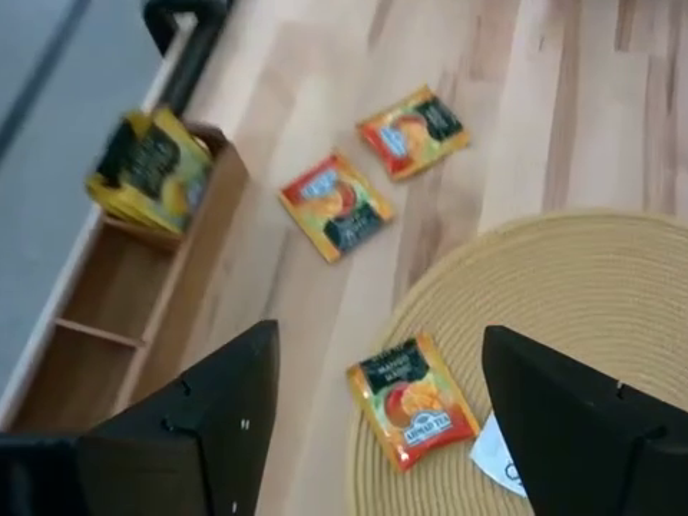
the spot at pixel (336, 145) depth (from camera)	40 cm
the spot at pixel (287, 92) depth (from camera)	42 cm
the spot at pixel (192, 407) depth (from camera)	7 cm
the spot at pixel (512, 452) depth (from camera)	9 cm
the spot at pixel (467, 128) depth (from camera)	39 cm
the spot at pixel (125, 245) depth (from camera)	36 cm
